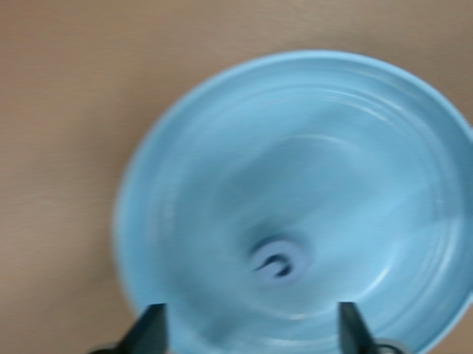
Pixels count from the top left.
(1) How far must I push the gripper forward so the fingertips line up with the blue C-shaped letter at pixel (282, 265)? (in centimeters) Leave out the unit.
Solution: 2.6
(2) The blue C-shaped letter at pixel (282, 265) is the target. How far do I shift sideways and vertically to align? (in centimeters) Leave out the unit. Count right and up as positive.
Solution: (+1.5, +1.5)
